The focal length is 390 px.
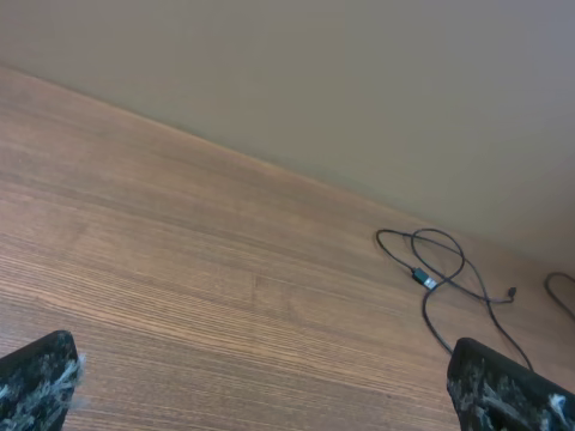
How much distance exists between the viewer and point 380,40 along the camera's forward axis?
55.5 centimetres

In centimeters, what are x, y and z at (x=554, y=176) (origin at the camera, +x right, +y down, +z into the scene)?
(46.6, -6.8, 69.7)

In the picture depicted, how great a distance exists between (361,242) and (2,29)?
0.57m

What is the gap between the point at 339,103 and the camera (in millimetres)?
599

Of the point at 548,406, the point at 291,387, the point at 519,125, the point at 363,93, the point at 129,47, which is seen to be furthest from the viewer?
the point at 519,125

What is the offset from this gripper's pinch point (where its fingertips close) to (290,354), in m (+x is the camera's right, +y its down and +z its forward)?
(0.008, 0.082, 0.229)

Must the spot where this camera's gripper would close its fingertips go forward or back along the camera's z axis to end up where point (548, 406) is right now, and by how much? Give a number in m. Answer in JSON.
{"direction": "back", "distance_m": 0.029}

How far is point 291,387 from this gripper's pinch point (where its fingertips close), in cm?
22.7

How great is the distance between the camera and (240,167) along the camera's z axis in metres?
0.57

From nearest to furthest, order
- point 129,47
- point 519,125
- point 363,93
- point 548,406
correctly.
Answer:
1. point 548,406
2. point 129,47
3. point 363,93
4. point 519,125

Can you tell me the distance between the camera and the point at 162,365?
0.27m

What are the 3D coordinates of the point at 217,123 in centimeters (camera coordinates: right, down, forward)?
(-11.0, -14.2, 60.0)

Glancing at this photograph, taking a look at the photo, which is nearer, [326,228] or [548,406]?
[548,406]

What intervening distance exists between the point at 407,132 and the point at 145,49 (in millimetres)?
416

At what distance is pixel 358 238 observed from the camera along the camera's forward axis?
0.55 meters

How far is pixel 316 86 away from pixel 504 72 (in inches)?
11.14

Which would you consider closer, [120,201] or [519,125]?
[120,201]

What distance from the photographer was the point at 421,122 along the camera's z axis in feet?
2.05

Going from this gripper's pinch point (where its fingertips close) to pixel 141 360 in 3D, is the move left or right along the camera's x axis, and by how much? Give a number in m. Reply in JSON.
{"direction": "left", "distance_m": 0.095}

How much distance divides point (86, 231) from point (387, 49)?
0.47 metres

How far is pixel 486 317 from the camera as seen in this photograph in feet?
1.71

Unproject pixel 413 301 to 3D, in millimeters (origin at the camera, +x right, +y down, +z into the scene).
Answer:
(152, 103, 475)

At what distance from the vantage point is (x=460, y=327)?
47.2cm

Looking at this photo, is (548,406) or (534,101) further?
(534,101)

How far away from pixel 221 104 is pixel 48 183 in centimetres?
29.0

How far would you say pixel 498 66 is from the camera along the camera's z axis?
58.7 cm

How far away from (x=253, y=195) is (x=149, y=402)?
0.32 metres
